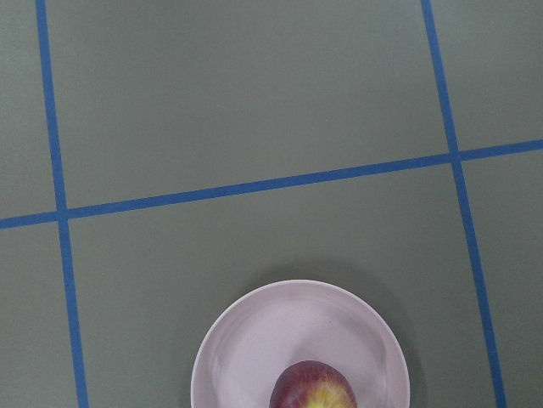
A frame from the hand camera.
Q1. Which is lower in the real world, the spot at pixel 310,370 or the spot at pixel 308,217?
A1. spot at pixel 308,217

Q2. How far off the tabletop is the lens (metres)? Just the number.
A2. 0.401

